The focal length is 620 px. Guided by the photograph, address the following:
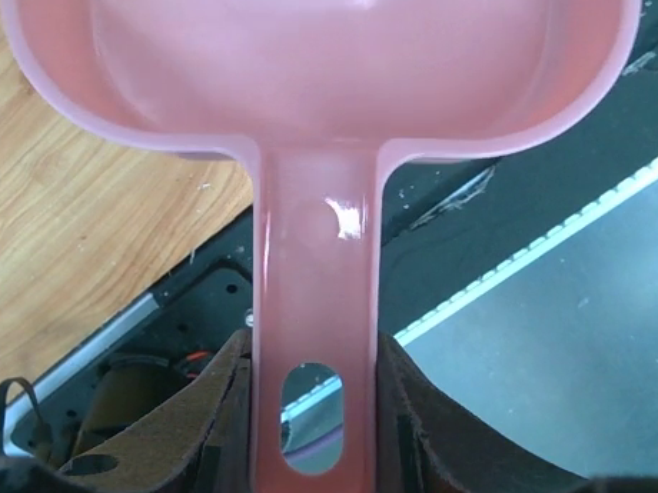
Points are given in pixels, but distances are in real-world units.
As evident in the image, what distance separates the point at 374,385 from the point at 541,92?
78mm

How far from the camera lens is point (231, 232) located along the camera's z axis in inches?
13.28

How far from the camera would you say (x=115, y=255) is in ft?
1.11

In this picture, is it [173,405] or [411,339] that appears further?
[411,339]

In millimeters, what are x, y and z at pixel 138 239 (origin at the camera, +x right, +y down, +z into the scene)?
(-104, -4, 336)

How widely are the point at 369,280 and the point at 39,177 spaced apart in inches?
9.71

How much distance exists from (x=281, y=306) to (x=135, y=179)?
0.706ft

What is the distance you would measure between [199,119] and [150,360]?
239mm

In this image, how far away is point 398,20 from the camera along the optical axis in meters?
0.15

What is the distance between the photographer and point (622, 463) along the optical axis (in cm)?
44.7

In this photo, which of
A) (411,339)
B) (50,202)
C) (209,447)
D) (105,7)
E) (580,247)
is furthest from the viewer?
(411,339)

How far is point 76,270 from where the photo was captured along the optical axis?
343 millimetres

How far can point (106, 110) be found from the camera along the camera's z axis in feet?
0.45

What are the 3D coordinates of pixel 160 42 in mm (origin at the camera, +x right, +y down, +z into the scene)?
(-42, -51, 155)

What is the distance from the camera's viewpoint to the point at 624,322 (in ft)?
1.25

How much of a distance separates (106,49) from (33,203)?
19.8cm

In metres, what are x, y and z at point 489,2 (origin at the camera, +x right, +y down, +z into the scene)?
(0.039, -0.059, 0.152)

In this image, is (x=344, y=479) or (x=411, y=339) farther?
(x=411, y=339)

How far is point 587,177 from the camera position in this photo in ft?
1.08

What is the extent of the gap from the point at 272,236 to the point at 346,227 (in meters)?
0.01

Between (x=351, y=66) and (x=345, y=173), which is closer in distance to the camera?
(x=345, y=173)

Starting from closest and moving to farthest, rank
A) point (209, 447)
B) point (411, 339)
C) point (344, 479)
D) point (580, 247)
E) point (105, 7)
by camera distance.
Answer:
1. point (209, 447)
2. point (344, 479)
3. point (105, 7)
4. point (580, 247)
5. point (411, 339)

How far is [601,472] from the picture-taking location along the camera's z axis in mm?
450
